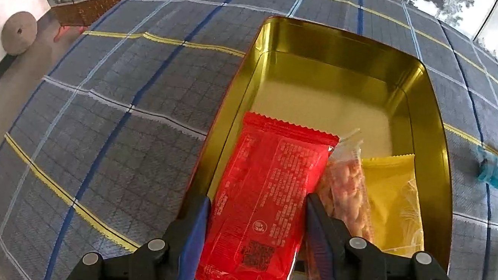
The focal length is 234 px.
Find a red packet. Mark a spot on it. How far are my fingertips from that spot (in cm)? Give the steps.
Where the fingertips would meet: pixel (256, 200), depth ≈ 13.1 cm
Red packet: pixel (266, 208), depth ≈ 11.1 cm
Forward = object depth - fingertip depth = 11.1 - 13.1 = -2.0 cm
Right of the fingertips ≈ 0.5 cm
Down from the fingertips ≈ -0.1 cm
Total distance = √(forward² + right² + down²) = √((-2.0)² + 0.5² + (-0.1)²) = 2.1 cm
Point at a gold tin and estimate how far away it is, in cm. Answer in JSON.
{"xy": [338, 60], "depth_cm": 23.2}
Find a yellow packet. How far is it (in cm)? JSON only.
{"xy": [395, 197], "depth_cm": 12.8}
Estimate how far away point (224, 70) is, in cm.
23.4
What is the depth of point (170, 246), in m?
0.07
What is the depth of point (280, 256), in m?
0.10
